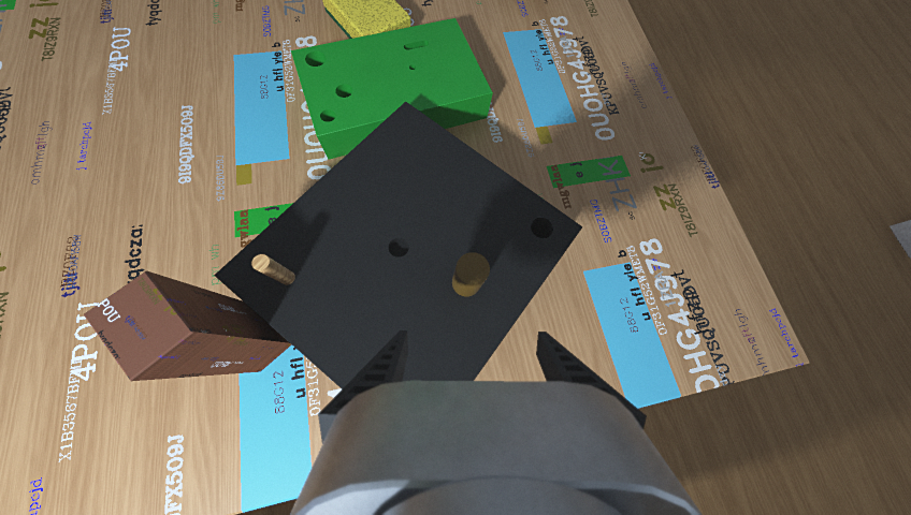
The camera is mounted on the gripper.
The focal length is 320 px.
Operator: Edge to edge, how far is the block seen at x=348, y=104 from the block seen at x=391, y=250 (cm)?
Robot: 0.4 cm
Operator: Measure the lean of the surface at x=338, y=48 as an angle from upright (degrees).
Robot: 90°
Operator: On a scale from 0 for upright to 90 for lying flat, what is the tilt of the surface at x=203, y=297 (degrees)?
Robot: 0°
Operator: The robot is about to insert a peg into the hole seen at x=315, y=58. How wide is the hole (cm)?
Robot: 2.1 cm
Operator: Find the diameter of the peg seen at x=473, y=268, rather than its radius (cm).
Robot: 2.2 cm
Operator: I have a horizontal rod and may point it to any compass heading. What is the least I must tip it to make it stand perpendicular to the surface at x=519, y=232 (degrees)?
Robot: 90°
